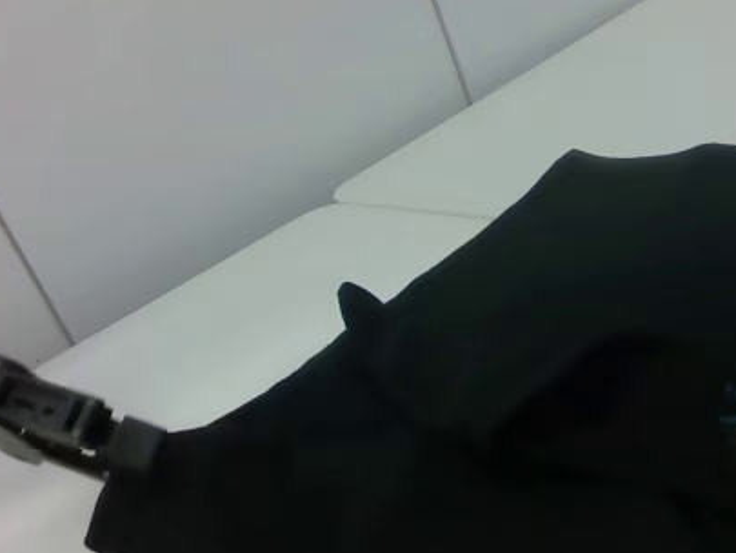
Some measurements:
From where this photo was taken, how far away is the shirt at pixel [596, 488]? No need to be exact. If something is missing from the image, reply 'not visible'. The estimated depth of the shirt at pixel [596, 488] from the camera is 395 millimeters.
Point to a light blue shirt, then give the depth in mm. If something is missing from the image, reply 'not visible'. not visible
